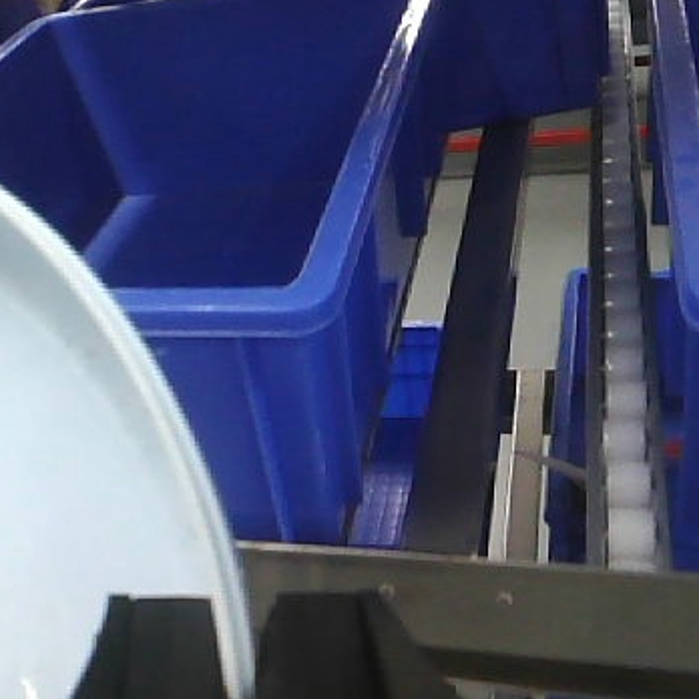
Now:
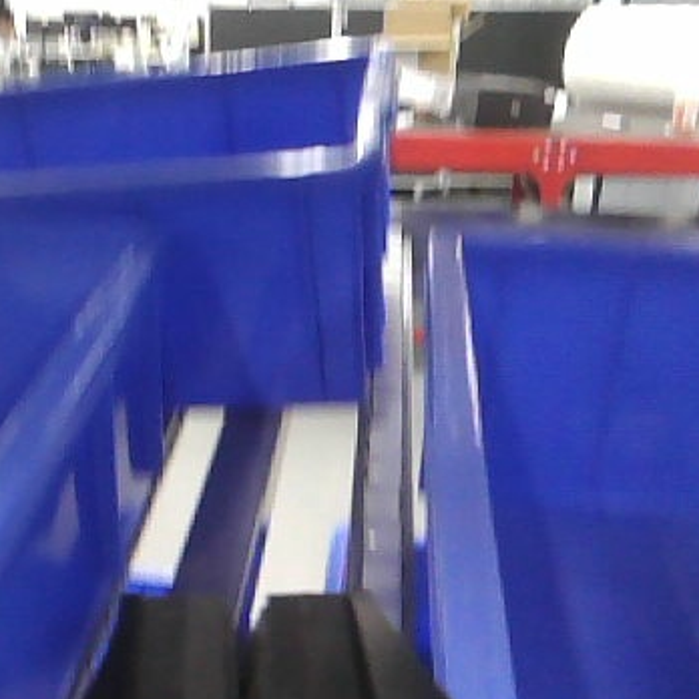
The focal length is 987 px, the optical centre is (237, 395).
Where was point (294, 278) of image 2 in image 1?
[536, 4]
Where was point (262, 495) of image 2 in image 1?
[518, 176]
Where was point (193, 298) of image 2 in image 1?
[457, 33]
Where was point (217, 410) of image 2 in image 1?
[477, 127]
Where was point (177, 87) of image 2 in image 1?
out of view
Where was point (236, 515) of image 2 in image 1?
[499, 190]
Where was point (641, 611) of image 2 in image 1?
out of view
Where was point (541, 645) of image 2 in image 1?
out of view
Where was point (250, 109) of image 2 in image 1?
out of view
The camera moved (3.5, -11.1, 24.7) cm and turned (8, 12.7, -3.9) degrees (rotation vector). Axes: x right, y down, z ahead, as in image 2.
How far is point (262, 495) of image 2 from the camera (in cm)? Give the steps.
Same point in image 1: (518, 176)
Lens distortion: small
Corrected for the turn = (518, 176) rotated by (-8, -12.7, 3.9) degrees = (297, 334)
Parallax in y = 334 - 495 = -161 px
Pixels from centre = 334 - 395 = -61 px
Depth = (focal length * move down - pixels from centre * move ahead) / parallax = (987 * (-11.1) - (-61) * 24.7) / (-161) = (-10955.7 - (-1506.7)) / (-161) = -9449 / (-161) = 58.7 cm
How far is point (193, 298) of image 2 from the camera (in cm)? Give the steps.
Same point in image 1: (457, 33)
Lens distortion: small
Corrected for the turn = (457, 33) rotated by (-8, -12.7, 3.9) degrees = (248, 197)
Parallax in y = 197 - 298 = -101 px
Pixels from centre = 197 - 395 = -198 px
Depth = (focal length * move down - pixels from centre * move ahead) / parallax = (987 * (-11.1) - (-198) * 24.7) / (-101) = (-10955.7 - (-4890.6)) / (-101) = -6065.1 / (-101) = 60.1 cm
